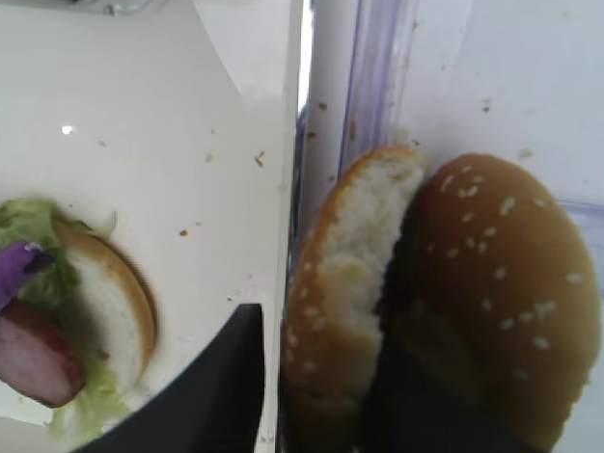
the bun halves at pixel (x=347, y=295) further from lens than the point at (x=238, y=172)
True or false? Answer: False
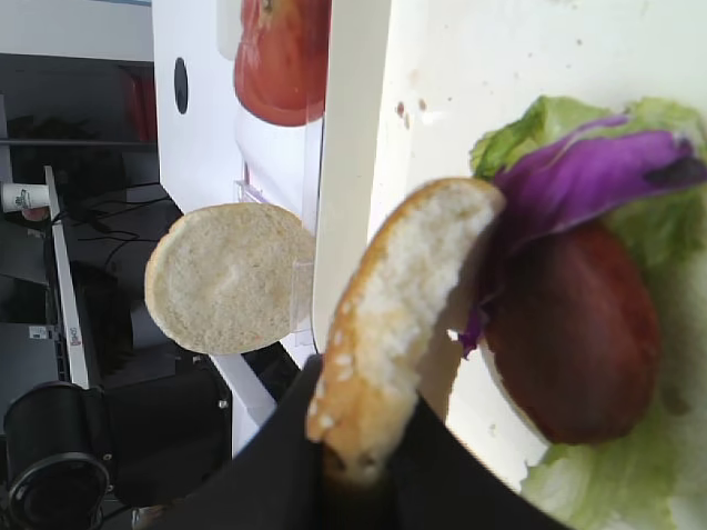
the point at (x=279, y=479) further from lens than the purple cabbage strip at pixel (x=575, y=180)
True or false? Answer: False
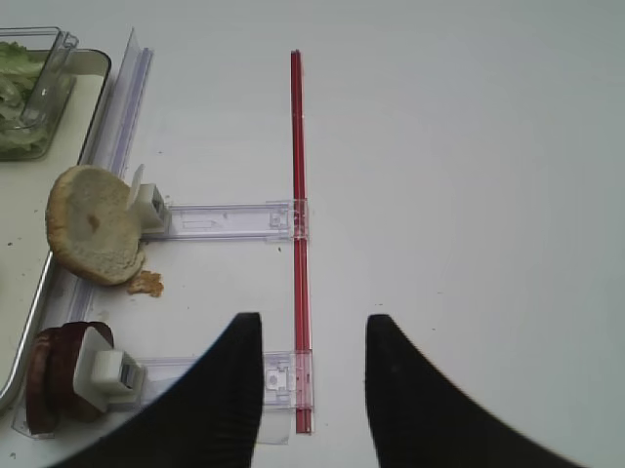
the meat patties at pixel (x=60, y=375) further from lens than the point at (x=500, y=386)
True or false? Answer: False
